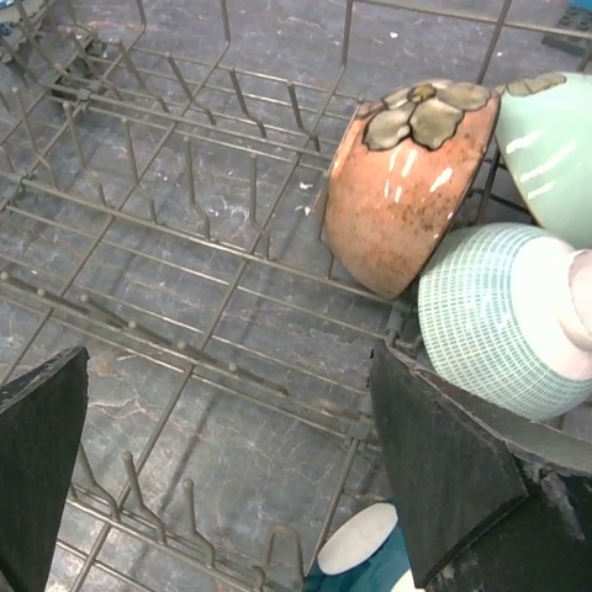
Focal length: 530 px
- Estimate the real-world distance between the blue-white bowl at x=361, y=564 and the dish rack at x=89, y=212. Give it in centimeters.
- About 34.5 centimetres
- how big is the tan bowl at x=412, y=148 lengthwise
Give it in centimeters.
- About 11.2 centimetres
